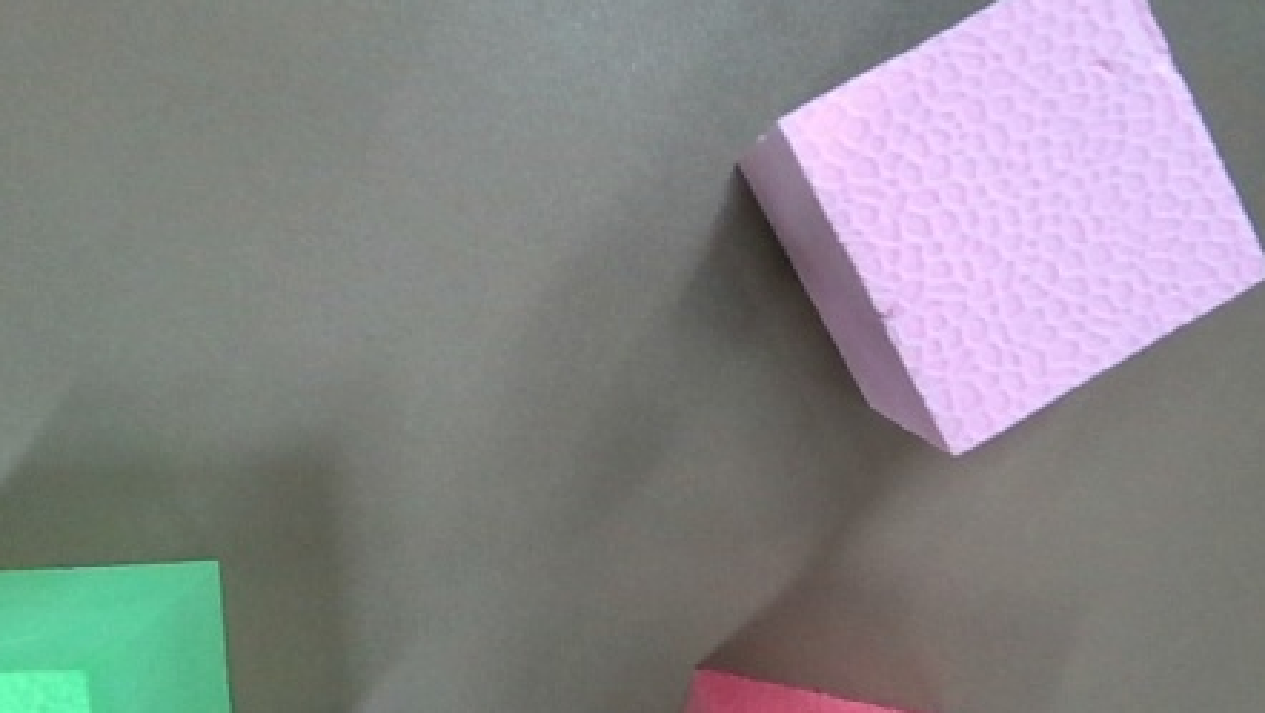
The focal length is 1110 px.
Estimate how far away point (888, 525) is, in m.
0.24
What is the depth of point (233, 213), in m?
0.22
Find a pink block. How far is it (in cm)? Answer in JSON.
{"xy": [1005, 207], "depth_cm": 17.3}
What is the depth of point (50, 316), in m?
0.22
